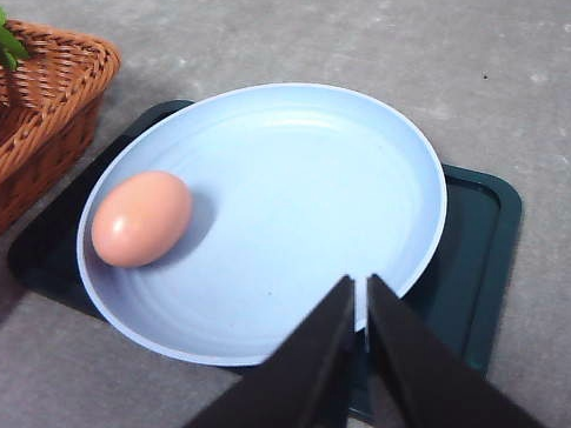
The horizontal direction the egg must move in the image to reach the plate at (316,185) is right.
Since the black tray at (457,296) won't move, the plate at (316,185) must go to the right in the image to meet it.
The vertical direction in the picture that takes the plate at (316,185) to the black tray at (457,296) is down.
The way the egg must go, vertically in the frame, to land at the black tray at (457,296) is down.
